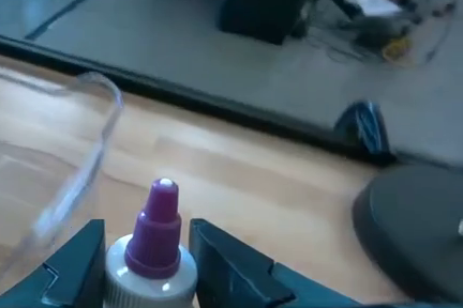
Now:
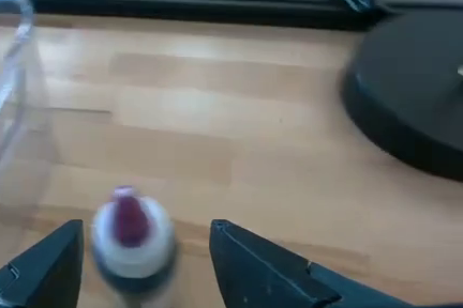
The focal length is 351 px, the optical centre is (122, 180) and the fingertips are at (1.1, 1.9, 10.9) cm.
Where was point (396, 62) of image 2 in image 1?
[406, 205]
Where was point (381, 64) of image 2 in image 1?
[393, 203]
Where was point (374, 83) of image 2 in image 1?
[388, 220]
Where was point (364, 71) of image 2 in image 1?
[378, 206]
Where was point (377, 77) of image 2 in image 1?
[391, 216]
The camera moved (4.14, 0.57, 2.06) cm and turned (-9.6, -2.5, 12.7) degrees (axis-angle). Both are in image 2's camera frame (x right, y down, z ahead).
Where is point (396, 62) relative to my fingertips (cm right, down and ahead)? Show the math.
Same point in image 1: (406, 205)
Lens distortion: small
Without the rotation = (406, 205) rotated by (9.6, 2.5, -12.7) degrees = (429, 78)
Disparity in x = 429 - 396 = 33 px
Pixels from centre = 429 - 122 = 307 px
Depth = (focal length · move right - pixels from centre · move ahead) / disparity = (351 · 4.14 - 307 · 2.06) / 33 = (1453.14 - 632.42) / 33 = 820.72 / 33 = 24.9 cm
Right of the camera ≈ 19.7 cm
Down from the camera ≈ -8.5 cm
Offset = (right, down, depth) - fingertips = (19.7, -8.5, 24.9) - (1.1, 1.9, 10.9) = (18.6, -10.4, 14.0) cm
Is that point where the fingertips would close? no
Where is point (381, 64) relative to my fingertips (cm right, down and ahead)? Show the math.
Same point in image 1: (393, 203)
Lens distortion: small
Without the rotation = (393, 203) rotated by (9.6, 2.5, -12.7) degrees = (415, 79)
Disparity in x = 415 - 381 = 34 px
Pixels from centre = 415 - 122 = 293 px
Depth = (focal length · move right - pixels from centre · move ahead) / disparity = (351 · 4.14 - 293 · 2.06) / 34 = (1453.14 - 603.58) / 34 = 849.56 / 34 = 25.0 cm
Right of the camera ≈ 18.7 cm
Down from the camera ≈ -8.3 cm
Offset = (right, down, depth) - fingertips = (18.7, -8.3, 25.0) - (1.1, 1.9, 10.9) = (17.6, -10.2, 14.1) cm
Is that point where the fingertips would close? no
